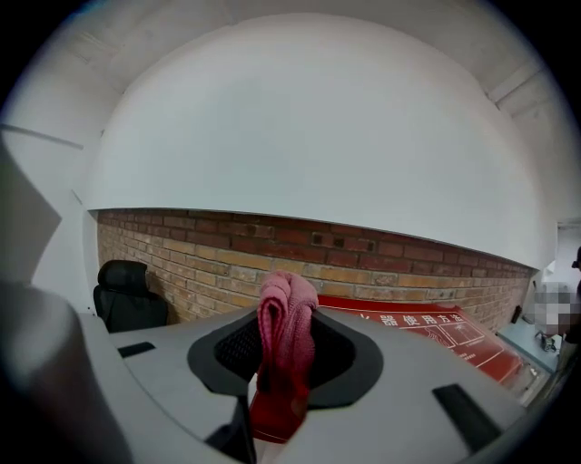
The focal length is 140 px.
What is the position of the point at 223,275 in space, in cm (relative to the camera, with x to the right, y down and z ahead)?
(-26.7, 15.4, 52.0)

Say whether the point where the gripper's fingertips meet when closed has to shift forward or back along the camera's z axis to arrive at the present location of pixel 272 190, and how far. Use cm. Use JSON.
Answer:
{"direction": "forward", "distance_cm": 23.9}

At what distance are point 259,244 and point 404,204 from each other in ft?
1.58

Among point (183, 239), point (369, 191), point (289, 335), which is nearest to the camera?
point (289, 335)

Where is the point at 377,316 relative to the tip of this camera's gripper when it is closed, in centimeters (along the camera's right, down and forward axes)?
(13.1, 5.9, 5.3)

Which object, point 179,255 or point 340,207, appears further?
point 179,255

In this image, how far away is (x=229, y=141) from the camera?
0.35 m

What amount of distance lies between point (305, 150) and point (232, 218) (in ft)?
1.16

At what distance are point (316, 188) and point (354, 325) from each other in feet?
1.04

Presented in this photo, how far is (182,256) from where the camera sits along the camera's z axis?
1.782ft

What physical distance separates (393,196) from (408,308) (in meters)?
0.28

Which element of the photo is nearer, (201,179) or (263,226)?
(201,179)

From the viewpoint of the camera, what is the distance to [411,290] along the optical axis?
0.43m

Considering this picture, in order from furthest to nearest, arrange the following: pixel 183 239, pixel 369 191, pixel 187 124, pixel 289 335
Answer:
pixel 183 239
pixel 187 124
pixel 369 191
pixel 289 335

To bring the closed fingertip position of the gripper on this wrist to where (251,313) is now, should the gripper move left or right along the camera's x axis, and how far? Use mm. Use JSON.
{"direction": "left", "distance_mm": 19}

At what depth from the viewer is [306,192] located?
0.34m

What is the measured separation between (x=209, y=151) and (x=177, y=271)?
1.834 ft

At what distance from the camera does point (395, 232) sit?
1.053 ft

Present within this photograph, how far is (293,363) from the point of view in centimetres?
7.6

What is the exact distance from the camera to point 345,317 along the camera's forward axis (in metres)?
0.08

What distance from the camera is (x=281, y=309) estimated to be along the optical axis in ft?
0.26

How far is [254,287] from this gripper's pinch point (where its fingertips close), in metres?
0.44

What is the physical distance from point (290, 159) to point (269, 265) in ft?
1.17

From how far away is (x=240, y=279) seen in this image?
512 millimetres

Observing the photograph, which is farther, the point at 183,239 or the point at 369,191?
the point at 183,239

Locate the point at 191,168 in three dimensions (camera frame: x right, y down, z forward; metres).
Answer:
(-0.323, -0.228, 0.368)

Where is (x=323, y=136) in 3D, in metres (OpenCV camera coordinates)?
(0.094, -0.278, 0.323)
